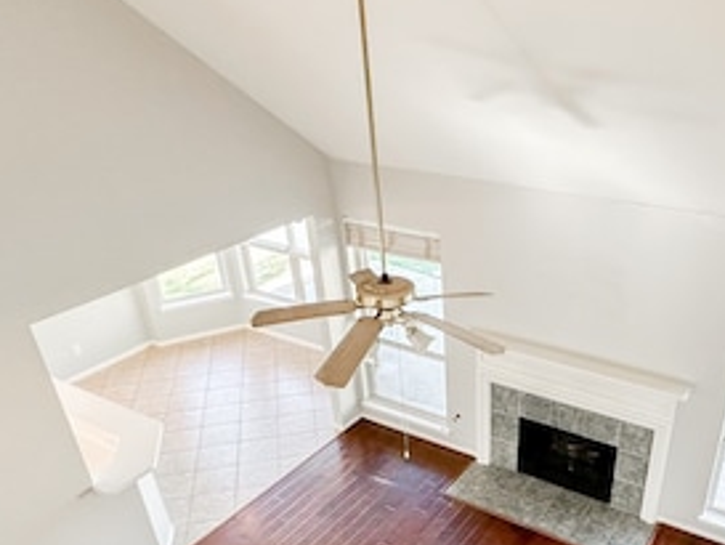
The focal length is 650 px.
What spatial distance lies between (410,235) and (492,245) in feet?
2.93

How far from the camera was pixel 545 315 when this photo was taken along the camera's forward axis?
524 cm

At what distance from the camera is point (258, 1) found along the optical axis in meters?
3.85

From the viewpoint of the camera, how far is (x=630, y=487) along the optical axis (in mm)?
5080

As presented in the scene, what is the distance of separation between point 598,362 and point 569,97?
2447mm

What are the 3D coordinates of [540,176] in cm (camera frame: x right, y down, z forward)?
(132, -65, 472)

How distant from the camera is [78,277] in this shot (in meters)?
4.46

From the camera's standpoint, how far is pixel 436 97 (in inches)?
160

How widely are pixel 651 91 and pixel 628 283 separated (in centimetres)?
203

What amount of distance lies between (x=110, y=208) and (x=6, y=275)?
0.72 metres

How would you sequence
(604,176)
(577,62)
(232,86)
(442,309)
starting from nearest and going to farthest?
(577,62) < (604,176) < (232,86) < (442,309)

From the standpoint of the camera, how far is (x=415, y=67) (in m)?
3.81

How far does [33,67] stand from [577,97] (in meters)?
2.88

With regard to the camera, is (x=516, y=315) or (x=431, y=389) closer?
(x=516, y=315)

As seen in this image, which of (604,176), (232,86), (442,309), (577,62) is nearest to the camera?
(577,62)

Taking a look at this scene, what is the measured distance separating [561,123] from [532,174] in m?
1.05

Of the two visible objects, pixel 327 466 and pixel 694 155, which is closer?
pixel 694 155

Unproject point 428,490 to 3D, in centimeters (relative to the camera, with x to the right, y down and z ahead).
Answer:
(65, 208, 586)

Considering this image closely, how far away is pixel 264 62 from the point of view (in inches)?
181

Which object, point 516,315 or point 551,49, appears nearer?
point 551,49

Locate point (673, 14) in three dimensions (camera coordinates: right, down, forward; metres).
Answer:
(1.16, -0.92, 2.43)

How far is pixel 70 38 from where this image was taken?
14.0 ft

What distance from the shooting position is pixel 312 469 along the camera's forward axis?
6.36 metres
